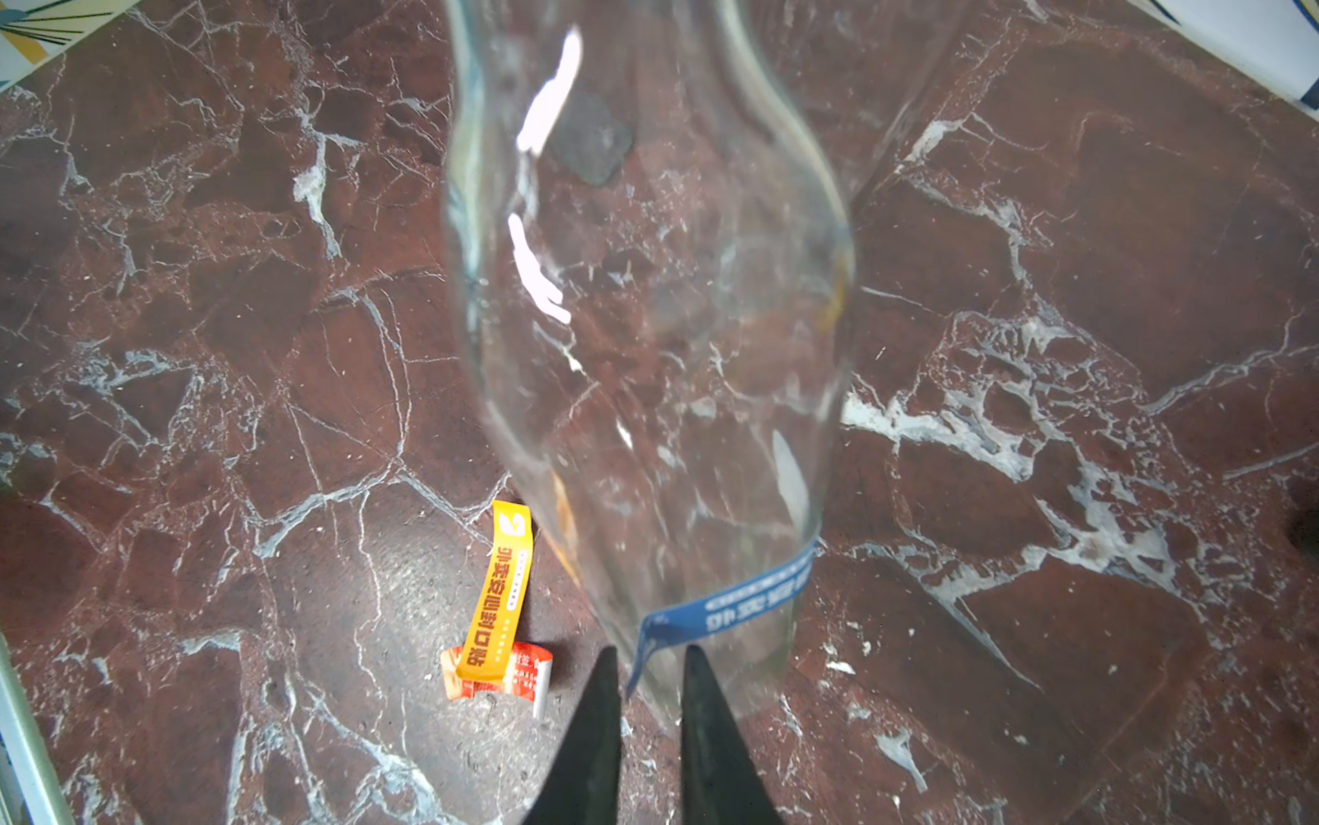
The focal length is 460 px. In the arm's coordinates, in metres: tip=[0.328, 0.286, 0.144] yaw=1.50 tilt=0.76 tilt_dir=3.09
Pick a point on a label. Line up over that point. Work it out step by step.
Label: at (488, 648)
Where the gripper would land: (654, 608)
Error right in the image ~ -0.075 m
Error up in the image ~ -0.015 m
Image right, in the arm's axes = (cos(yaw), sin(yaw)) = (cos(1.50), sin(1.50)) = (0.071, 0.997)
Image up, in the arm's axes = (-sin(yaw), cos(yaw)) = (-0.997, 0.071)
Move = error right * image right + error up * image up = -0.075 * (0.071, 0.997) + (-0.015) * (-0.997, 0.071) = (0.010, -0.076) m
Goal = tip + move = (0.328, 0.286) + (0.010, -0.076) = (0.338, 0.210) m
Distance to move = sqrt(0.010**2 + (-0.076)**2) = 0.077 m
Lined up already (within 0.02 m)? 0.077 >= 0.02, so no
